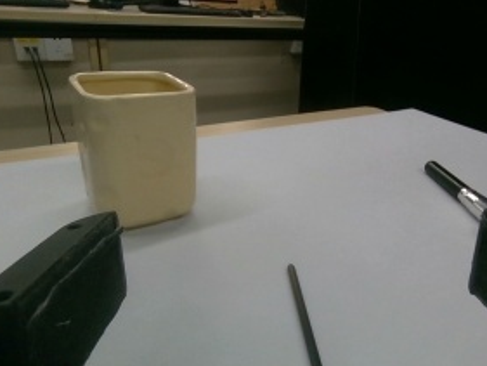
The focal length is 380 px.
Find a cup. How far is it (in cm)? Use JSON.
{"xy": [139, 150], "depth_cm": 27.0}
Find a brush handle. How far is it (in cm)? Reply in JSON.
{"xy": [456, 188], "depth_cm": 39.4}
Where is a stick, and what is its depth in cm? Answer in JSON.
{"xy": [309, 335], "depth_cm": 22.3}
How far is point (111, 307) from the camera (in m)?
0.084
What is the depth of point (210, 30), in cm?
115.8
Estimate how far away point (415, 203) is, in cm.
38.1
